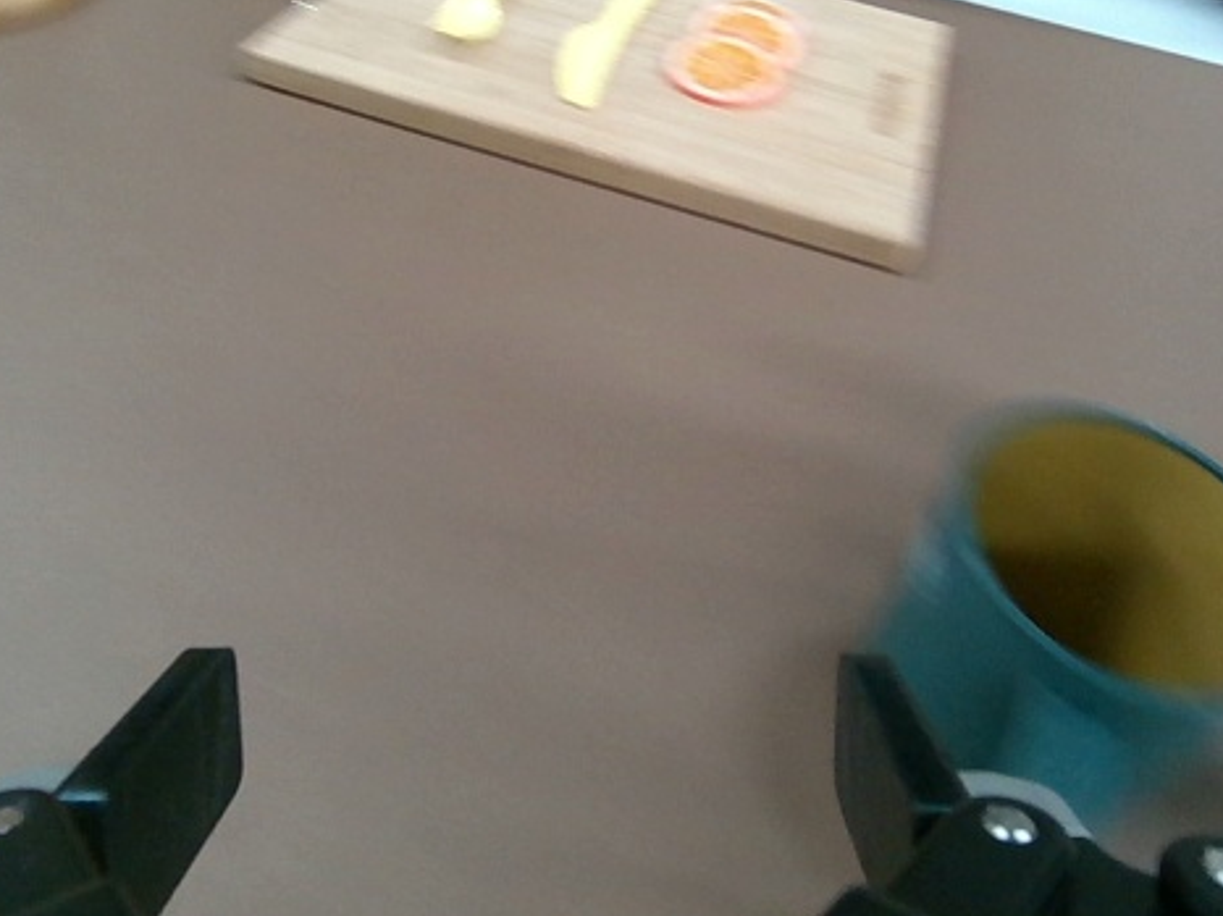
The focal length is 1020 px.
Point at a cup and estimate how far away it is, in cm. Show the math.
Position in the image: (1145, 644)
Edge pixels: (1033, 780), (1193, 449)
Apparent span = √((1193 − 1033)² + (780 − 449)²) = 368 px
Physical span ≈ 8.6 cm
Distance from the camera = focal length × physical span / apparent span = 1020 × 8.6 / 368 = 23.8 cm
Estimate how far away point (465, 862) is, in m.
0.250
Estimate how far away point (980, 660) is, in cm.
23.1
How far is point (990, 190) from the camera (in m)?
0.509
